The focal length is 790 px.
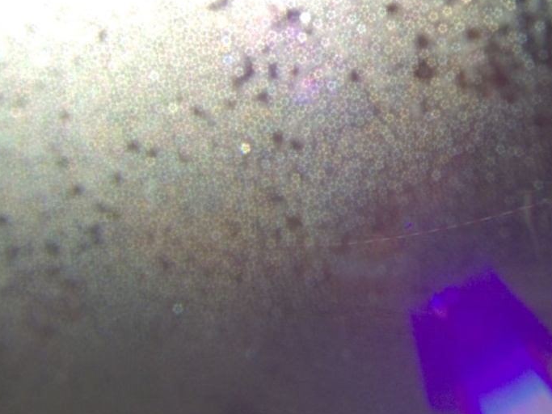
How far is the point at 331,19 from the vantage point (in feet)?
63.2

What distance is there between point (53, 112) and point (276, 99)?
599 centimetres

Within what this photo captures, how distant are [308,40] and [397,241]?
14181 millimetres

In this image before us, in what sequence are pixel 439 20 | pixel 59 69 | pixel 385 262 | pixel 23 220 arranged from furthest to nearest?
1. pixel 439 20
2. pixel 59 69
3. pixel 23 220
4. pixel 385 262

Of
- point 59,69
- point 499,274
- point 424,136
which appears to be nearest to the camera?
point 499,274

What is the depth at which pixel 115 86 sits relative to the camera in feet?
42.0

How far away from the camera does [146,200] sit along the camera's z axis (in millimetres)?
9233

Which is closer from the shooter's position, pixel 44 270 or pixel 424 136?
pixel 44 270

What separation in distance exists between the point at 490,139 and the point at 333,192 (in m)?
14.4

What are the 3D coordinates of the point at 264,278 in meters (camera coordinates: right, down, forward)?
(-0.10, 0.70, 8.35)

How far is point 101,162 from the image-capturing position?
10.5 metres

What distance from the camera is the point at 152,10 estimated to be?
784 inches

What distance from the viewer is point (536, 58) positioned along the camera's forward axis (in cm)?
2071

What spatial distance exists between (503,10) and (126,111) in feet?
29.7

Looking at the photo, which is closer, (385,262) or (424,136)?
(385,262)

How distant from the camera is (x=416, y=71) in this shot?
23.0 metres

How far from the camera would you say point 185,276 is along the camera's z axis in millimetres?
8700

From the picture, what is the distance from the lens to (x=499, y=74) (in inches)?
844

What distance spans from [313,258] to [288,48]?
15.0 m

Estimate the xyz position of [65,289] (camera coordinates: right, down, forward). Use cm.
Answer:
(-217, 81, 867)

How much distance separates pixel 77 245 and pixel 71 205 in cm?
43

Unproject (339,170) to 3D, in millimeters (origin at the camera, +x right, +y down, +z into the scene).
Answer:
(706, -389, 8685)

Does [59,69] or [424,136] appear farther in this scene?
[424,136]
